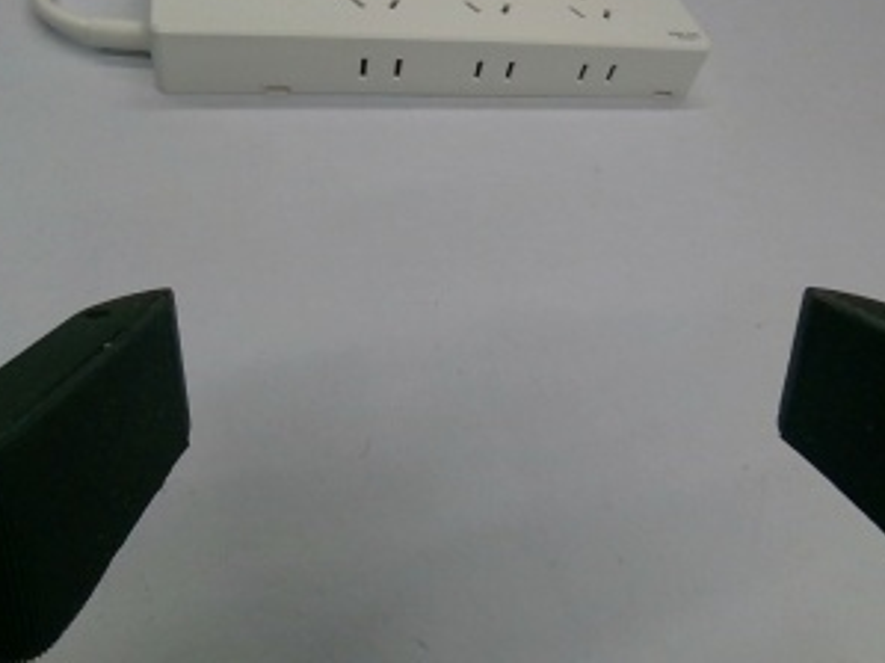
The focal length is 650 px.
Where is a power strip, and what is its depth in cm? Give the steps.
Pixel: (418, 25)
Edges: (48, 25), (697, 25)
Apparent size = 697 − 48 = 649 px
True size ≈ 24.8 cm
Depth = focal length × true size / apparent size = 650 × 24.8 / 649 = 24.8 cm
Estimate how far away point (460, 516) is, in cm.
15.6
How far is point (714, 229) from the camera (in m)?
0.23
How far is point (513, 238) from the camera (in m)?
0.21
